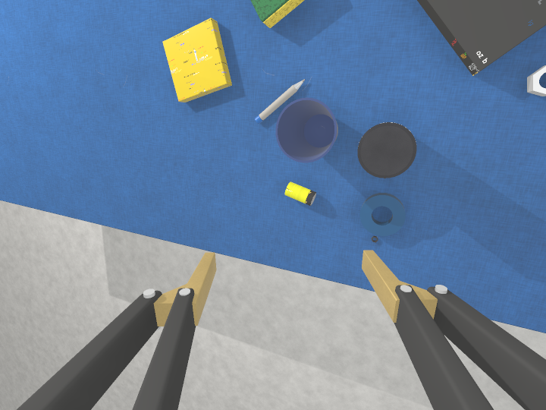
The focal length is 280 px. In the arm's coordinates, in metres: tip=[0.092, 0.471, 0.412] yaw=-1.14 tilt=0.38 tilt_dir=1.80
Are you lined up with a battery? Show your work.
Battery: pixel (300, 193)
Going straight down, the gripper lands at: (352, 175)
Gap right in the picture ≈ -0.083 m
Gap up in the picture ≈ -0.032 m
Picture right, in the arm's axes = (cos(yaw), sin(yaw)) = (cos(-1.14), sin(-1.14)) = (0.418, -0.909)
Picture up, in the arm's axes = (-sin(yaw), cos(yaw)) = (0.909, 0.418)
Move = gap right · picture right + gap up · picture up = -0.083 · (0.418, -0.909) + (-0.032) · (0.909, 0.418) = (-0.064, 0.062) m
New position = tip + move = (0.092, 0.471) + (-0.064, 0.062) = (0.028, 0.533) m
Length of the move = √((-0.064)² + 0.062²) = 0.089 m
Lined up (within 0.02 m)? 0.089 ≥ 0.02, so no
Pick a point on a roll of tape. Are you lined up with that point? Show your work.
Roll of tape: pixel (388, 225)
Going straight down, the gripper lands at: (352, 175)
Gap right in the picture ≈ 0.061 m
Gap up in the picture ≈ -0.075 m
Picture right, in the arm's axes = (cos(yaw), sin(yaw)) = (cos(-1.14), sin(-1.14)) = (0.418, -0.909)
Picture up, in the arm's axes = (-sin(yaw), cos(yaw)) = (0.909, 0.418)
Move = gap right · picture right + gap up · picture up = 0.061 · (0.418, -0.909) + (-0.075) · (0.909, 0.418) = (-0.043, -0.087) m
New position = tip + move = (0.092, 0.471) + (-0.043, -0.087) = (0.049, 0.384) m
Length of the move = √((-0.043)² + (-0.087)²) = 0.097 m
Lined up (within 0.02 m)? 0.097 ≥ 0.02, so no
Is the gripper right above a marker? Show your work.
Marker: pixel (278, 102)
Going straight down, the gripper lands at: (352, 175)
Gap right in the picture ≈ -0.127 m
Gap up in the picture ≈ 0.120 m
Picture right, in the arm's axes = (cos(yaw), sin(yaw)) = (cos(-1.14), sin(-1.14)) = (0.418, -0.909)
Picture up, in the arm's axes = (-sin(yaw), cos(yaw)) = (0.909, 0.418)
Move = gap right · picture right + gap up · picture up = -0.127 · (0.418, -0.909) + 0.120 · (0.909, 0.418) = (0.056, 0.166) m
New position = tip + move = (0.092, 0.471) + (0.056, 0.166) = (0.148, 0.637) m
Length of the move = √(0.056² + 0.166²) = 0.175 m
Lined up (within 0.02 m)? 0.175 ≥ 0.02, so no
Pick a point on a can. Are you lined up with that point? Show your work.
Can: pixel (387, 149)
Going straight down, the gripper lands at: (352, 175)
Gap right in the picture ≈ 0.049 m
Gap up in the picture ≈ 0.049 m
Picture right, in the arm's axes = (cos(yaw), sin(yaw)) = (cos(-1.14), sin(-1.14)) = (0.418, -0.909)
Picture up, in the arm's axes = (-sin(yaw), cos(yaw)) = (0.909, 0.418)
Move = gap right · picture right + gap up · picture up = 0.049 · (0.418, -0.909) + 0.049 · (0.909, 0.418) = (0.065, -0.024) m
New position = tip + move = (0.092, 0.471) + (0.065, -0.024) = (0.157, 0.447) m
Length of the move = √(0.065² + (-0.024)²) = 0.069 m
Lined up (within 0.02 m)? 0.069 ≥ 0.02, so no
